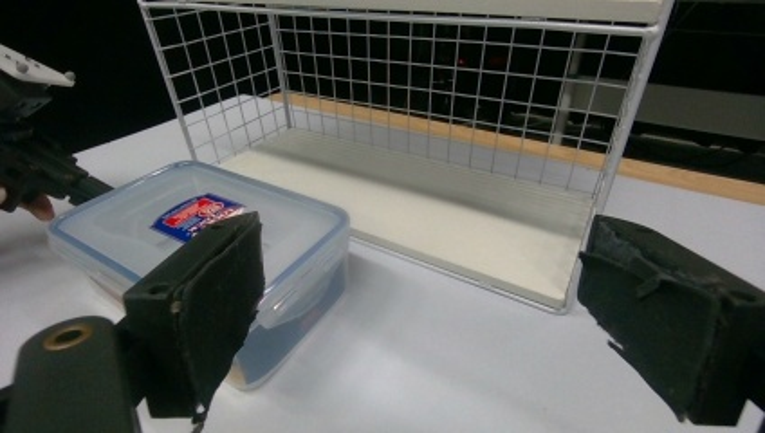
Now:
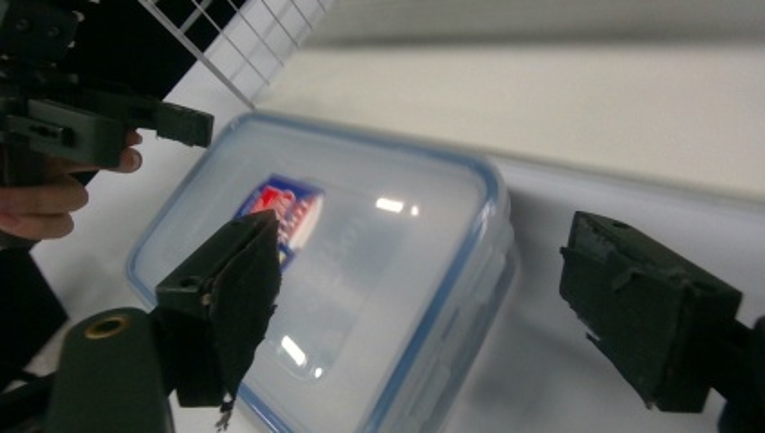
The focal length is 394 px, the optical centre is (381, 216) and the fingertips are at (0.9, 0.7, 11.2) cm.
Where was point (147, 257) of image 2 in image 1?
[77, 221]
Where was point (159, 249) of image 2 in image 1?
[91, 218]
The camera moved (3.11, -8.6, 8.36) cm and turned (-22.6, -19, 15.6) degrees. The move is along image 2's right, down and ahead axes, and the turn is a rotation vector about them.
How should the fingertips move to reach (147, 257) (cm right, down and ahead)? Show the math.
In image 1: (77, 221)
Lens distortion: small
Without the rotation = (77, 221) rotated by (22.6, 19, -15.6) degrees = (232, 129)
Disparity in y = 129 - 257 = -128 px
Pixels from centre = 129 - 216 = -87 px
Depth = (focal length · move down - pixels from centre · move ahead) / disparity = (394 · (-8.6) - (-87) · 8.36) / (-128) = (-3388.4 - (-727.32)) / (-128) = -2661.08 / (-128) = 20.8 cm
Right of the camera ≈ -12.5 cm
Down from the camera ≈ 2.2 cm
Offset = (right, down, depth) - fingertips = (-12.5, 2.2, 20.8) - (0.9, 0.7, 11.2) = (-13.4, 1.5, 9.6) cm
If I closed now, would that point be between the fingertips? no
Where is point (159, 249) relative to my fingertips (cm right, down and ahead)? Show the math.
In image 1: (91, 218)
Lens distortion: small
Without the rotation = (91, 218) rotated by (22.6, 19, -15.6) degrees = (240, 123)
Disparity in y = 123 - 249 = -126 px
Pixels from centre = 123 - 216 = -93 px
Depth = (focal length · move down - pixels from centre · move ahead) / disparity = (394 · (-8.6) - (-93) · 8.36) / (-126) = (-3388.4 - (-777.48)) / (-126) = -2610.92 / (-126) = 20.7 cm
Right of the camera ≈ -11.8 cm
Down from the camera ≈ 1.8 cm
Offset = (right, down, depth) - fingertips = (-11.8, 1.8, 20.7) - (0.9, 0.7, 11.2) = (-12.7, 1.1, 9.5) cm
If I closed now, would that point be between the fingertips? no
